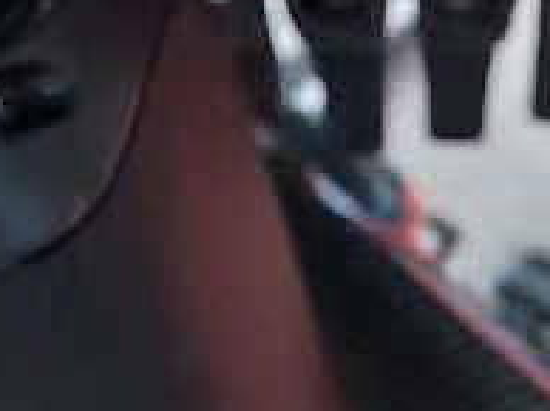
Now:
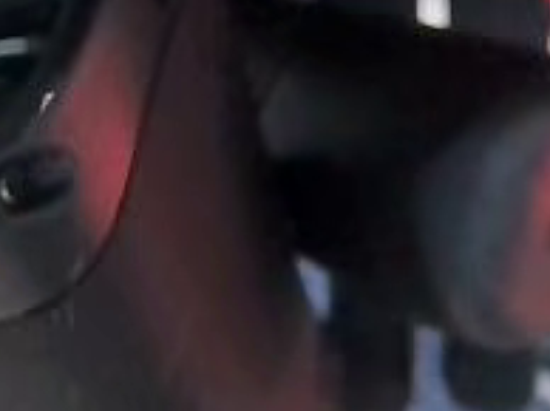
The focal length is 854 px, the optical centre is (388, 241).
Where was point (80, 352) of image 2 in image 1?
on the gripper
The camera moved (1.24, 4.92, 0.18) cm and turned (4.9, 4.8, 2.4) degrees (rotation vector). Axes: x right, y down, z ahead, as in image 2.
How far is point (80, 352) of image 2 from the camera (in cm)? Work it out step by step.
Same point in image 1: it moves with the camera, so can't triangulate
Estimated depth ≈ 6.0 cm
